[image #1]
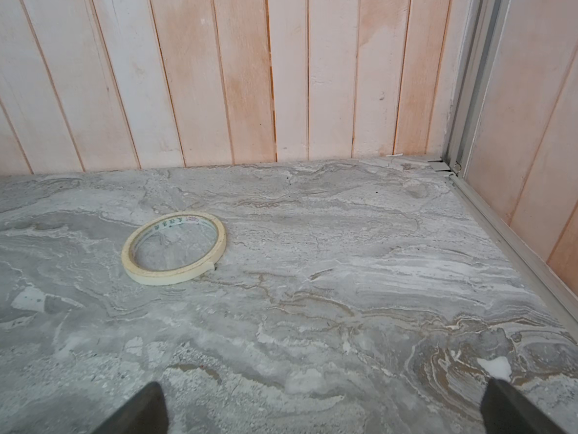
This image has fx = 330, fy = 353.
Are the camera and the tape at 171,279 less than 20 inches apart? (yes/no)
yes
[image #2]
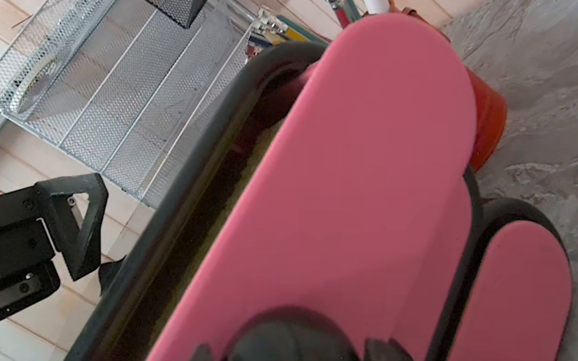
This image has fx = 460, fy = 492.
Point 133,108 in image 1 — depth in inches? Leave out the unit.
18.9
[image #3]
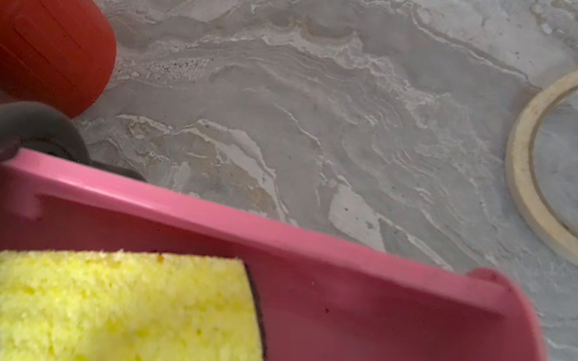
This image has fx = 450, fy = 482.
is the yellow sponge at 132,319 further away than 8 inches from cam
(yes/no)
no
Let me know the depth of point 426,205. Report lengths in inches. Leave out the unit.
10.0
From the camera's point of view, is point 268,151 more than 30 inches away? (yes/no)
no
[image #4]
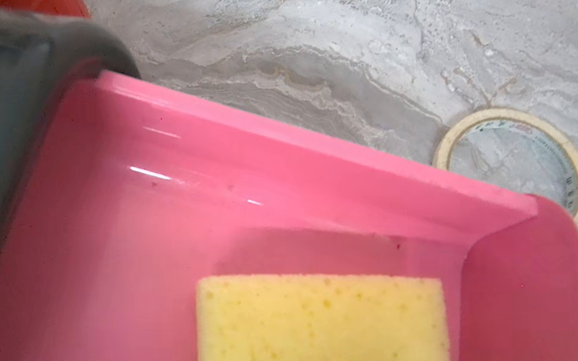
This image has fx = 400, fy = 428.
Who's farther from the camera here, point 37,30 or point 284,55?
point 284,55
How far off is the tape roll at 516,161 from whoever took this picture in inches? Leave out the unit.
11.3
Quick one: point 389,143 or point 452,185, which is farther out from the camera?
point 389,143
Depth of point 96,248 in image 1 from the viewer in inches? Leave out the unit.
13.7
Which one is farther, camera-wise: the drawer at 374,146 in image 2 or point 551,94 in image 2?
point 551,94 in image 2
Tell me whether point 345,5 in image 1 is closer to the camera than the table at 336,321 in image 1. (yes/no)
no
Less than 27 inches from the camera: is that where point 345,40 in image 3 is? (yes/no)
yes
